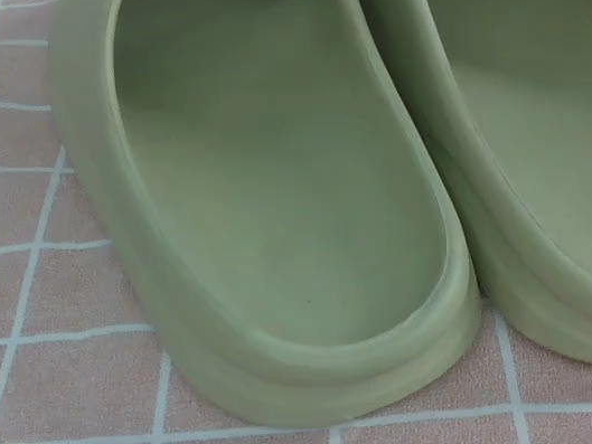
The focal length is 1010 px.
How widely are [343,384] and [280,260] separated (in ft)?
0.166

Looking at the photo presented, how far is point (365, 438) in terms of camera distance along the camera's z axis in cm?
26.2

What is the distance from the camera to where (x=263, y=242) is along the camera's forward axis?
0.296m

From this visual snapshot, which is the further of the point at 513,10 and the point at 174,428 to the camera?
the point at 513,10

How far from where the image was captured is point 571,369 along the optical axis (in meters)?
0.270

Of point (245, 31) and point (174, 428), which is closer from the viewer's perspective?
point (174, 428)

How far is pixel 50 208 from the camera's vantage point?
0.345 m

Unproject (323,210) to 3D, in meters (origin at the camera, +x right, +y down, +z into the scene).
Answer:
(0.008, -0.003, 0.302)

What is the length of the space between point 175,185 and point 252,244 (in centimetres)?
3.7

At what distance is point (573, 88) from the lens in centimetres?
33.0

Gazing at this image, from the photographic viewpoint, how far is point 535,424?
0.258 metres

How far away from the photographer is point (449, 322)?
0.257 metres

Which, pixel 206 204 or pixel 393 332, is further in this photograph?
pixel 206 204

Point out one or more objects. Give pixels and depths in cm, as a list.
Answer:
- olive slides [288, 154]: 32.3 cm

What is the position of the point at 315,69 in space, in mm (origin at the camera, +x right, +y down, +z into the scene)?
(6, -50, 338)

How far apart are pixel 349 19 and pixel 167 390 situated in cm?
12.7

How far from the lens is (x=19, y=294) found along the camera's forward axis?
1.042 ft

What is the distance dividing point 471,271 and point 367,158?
5.1 centimetres
